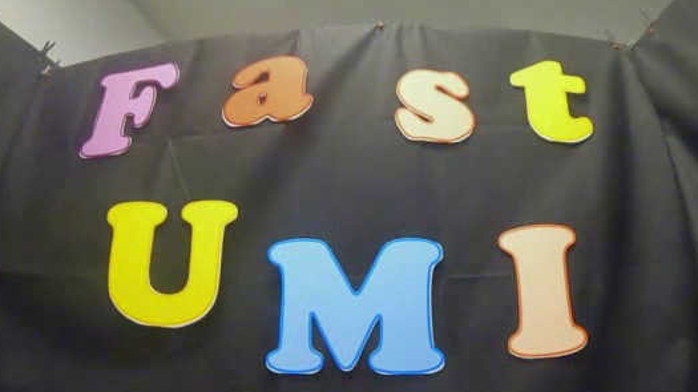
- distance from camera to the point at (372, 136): 99.2 centimeters
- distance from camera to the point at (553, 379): 71.4 centimeters
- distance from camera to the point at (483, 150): 96.0 centimeters
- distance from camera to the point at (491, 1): 224.0 centimeters
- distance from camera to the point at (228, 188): 94.6 centimeters
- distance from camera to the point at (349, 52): 111.8 centimeters
